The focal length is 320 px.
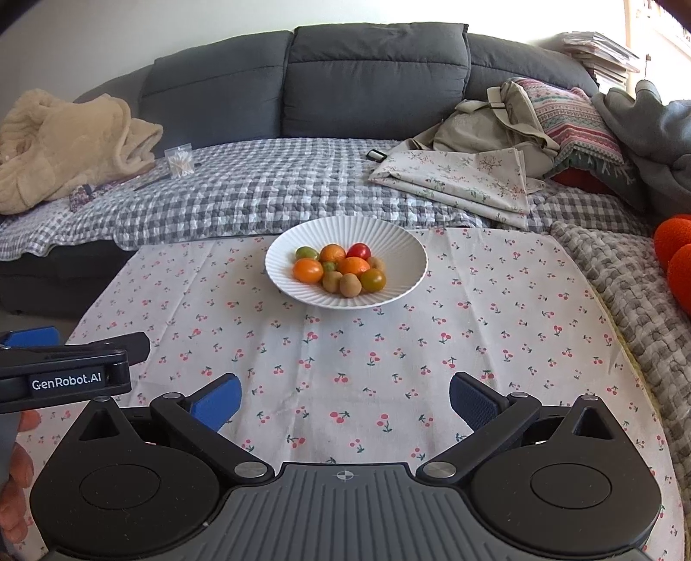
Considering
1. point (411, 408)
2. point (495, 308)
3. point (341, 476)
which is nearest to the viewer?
point (341, 476)

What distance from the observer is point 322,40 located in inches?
32.27

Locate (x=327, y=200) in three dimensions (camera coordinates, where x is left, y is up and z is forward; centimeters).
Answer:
(3.4, 17.3, 55.2)

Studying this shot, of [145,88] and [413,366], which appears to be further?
[145,88]

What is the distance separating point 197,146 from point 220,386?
110.3cm

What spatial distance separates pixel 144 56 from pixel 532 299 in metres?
1.668

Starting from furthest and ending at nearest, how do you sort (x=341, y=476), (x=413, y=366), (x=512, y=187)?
1. (x=512, y=187)
2. (x=413, y=366)
3. (x=341, y=476)

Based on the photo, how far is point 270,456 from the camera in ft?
0.852

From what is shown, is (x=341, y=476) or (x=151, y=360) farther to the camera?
(x=151, y=360)

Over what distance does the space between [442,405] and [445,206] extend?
37.3 cm

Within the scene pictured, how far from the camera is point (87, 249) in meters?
0.589

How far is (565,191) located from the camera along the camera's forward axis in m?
0.538

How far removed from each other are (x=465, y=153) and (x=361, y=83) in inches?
17.05

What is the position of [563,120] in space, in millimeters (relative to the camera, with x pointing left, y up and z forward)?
(-496, 407, 527)

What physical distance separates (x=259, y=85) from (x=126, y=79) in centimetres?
69.3

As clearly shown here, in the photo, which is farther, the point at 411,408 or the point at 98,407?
the point at 411,408

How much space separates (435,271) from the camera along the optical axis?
45.8cm

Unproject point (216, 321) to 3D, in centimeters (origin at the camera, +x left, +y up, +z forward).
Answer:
(17.1, -3.0, 39.9)

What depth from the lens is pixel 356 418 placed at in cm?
28.8

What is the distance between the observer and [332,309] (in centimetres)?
40.6

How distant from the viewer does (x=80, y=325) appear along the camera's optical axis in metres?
0.390

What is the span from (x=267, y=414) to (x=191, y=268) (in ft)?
1.022

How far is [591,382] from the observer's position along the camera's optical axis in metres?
0.279
